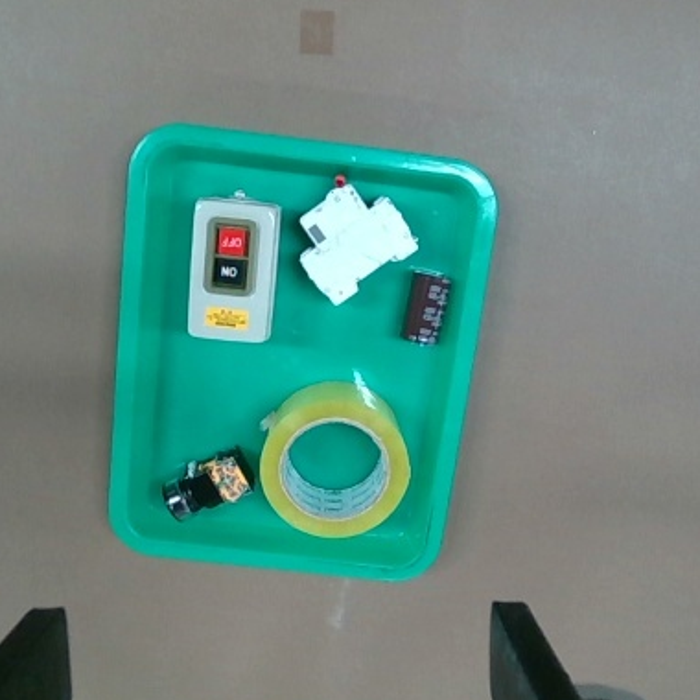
(1) What's the horizontal direction, as seen in this image, that the green tray at x=194, y=396 should be moved to line up with the gripper?
Solution: right
(2) To line up with the gripper, should the tape at x=349, y=511 travel right or left across the picture?
Solution: left
(3) To head to the tape at x=349, y=511, should the green tray at x=194, y=396 move down or up in the image?
Solution: down
